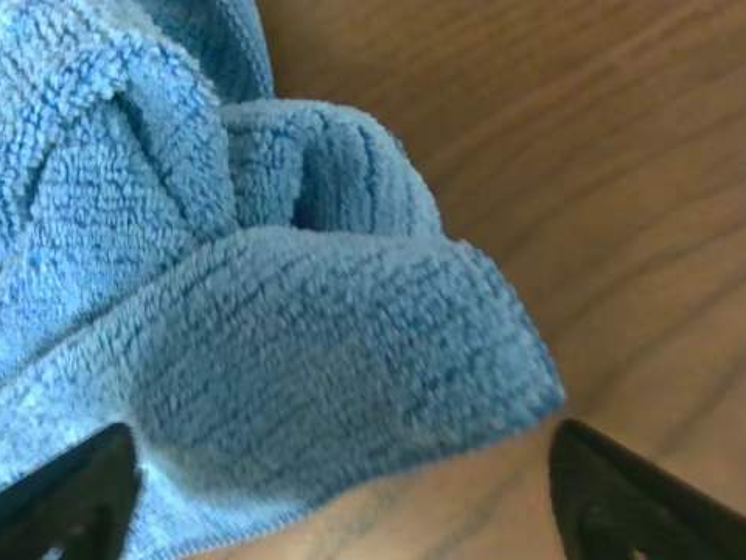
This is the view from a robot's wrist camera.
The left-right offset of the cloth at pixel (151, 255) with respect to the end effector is 1.5 inches left.
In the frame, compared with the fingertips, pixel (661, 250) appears higher.
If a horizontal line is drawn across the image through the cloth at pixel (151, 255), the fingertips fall below it.
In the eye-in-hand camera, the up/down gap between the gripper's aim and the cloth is 1.2 inches up.
